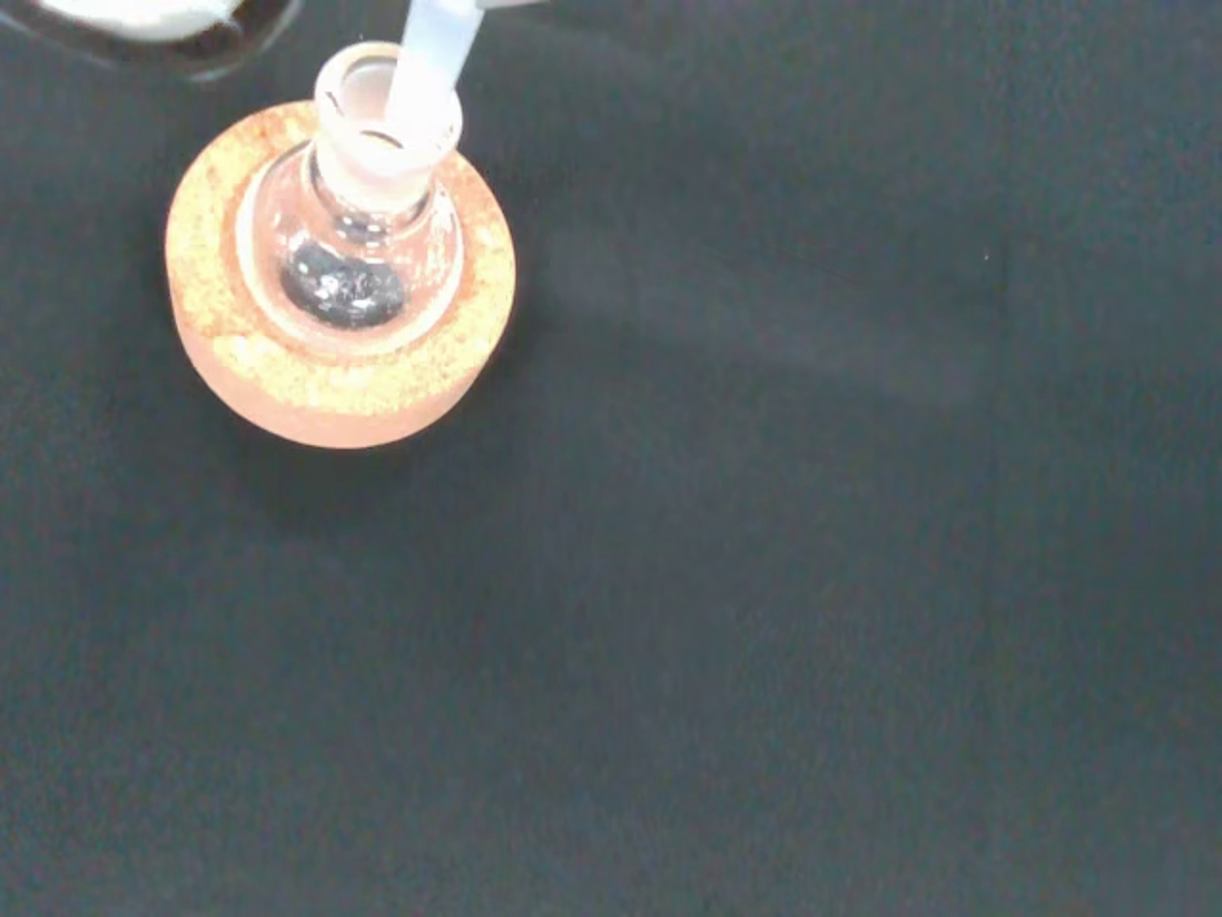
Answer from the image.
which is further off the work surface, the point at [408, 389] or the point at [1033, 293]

It's the point at [408, 389].

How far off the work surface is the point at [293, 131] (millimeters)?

Its height is 28 mm.

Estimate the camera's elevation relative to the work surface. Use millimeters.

It's 290 mm up.

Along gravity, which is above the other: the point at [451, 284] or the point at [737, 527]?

It's the point at [451, 284].

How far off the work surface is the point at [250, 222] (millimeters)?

Its height is 33 mm.

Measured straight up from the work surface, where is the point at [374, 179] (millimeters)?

It's 79 mm up.

